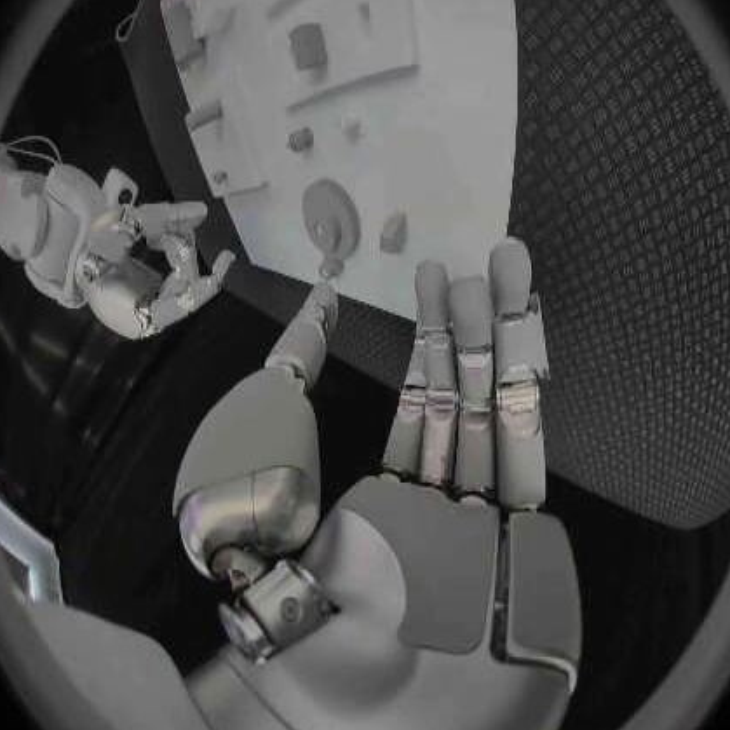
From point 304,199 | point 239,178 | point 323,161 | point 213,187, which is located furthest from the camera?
point 213,187

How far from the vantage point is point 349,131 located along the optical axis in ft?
0.444

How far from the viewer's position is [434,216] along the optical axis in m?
0.146

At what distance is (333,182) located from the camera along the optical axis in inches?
6.75

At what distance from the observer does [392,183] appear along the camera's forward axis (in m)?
0.147

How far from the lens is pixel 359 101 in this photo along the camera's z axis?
117mm

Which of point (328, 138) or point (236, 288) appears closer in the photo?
point (328, 138)

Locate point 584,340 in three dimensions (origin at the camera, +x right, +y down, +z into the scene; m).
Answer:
(0.156, -0.011, 0.126)

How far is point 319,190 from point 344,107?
0.061 m

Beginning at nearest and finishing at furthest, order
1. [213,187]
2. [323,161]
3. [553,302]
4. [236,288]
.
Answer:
[553,302] < [323,161] < [213,187] < [236,288]

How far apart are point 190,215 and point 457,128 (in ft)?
0.669

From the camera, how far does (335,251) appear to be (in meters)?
0.209

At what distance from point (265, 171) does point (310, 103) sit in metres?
0.095

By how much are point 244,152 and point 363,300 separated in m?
0.183

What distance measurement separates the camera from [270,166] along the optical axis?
195mm

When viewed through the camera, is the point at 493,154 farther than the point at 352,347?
No

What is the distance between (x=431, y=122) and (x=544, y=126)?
0.205 ft

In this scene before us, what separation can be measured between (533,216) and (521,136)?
0.125ft

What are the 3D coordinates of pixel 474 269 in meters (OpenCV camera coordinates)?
(0.077, -0.054, 0.153)

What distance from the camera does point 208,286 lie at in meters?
0.181

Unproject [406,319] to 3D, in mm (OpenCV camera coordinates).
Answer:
(43, -37, 242)

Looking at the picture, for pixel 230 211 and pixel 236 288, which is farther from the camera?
pixel 236 288

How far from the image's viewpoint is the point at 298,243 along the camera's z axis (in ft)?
0.852
